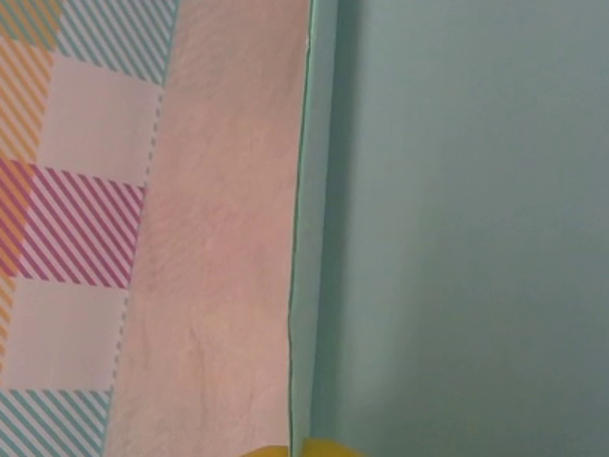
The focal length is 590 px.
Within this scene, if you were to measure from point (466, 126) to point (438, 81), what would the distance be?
0.040 ft

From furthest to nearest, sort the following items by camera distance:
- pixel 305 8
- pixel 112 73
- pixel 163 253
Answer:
pixel 112 73, pixel 163 253, pixel 305 8

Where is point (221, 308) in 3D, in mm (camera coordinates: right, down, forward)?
(-48, 46, 338)

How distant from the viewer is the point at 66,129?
458 millimetres

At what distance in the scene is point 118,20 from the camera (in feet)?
1.566

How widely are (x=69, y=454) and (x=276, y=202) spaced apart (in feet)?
1.027

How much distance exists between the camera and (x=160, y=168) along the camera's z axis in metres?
0.445

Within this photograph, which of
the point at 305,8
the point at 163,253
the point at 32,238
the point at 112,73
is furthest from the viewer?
the point at 112,73

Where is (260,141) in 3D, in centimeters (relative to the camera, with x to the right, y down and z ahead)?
(-2.5, -4.9, 33.3)

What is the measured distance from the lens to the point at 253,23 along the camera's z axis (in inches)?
14.32

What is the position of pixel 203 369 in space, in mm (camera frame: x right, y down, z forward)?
(-60, 84, 344)

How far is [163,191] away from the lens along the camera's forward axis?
1.426 feet

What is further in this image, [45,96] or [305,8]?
[45,96]

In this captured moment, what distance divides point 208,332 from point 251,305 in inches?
1.93

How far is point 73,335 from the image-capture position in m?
0.468

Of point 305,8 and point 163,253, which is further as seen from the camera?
point 163,253

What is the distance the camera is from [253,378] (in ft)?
0.990

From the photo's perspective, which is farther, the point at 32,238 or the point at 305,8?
the point at 32,238

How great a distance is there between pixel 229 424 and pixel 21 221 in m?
0.245

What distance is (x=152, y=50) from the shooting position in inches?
19.47

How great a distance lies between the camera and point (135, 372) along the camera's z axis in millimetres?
424

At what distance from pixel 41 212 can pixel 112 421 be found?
17.2cm

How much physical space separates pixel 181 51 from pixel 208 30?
0.044 meters
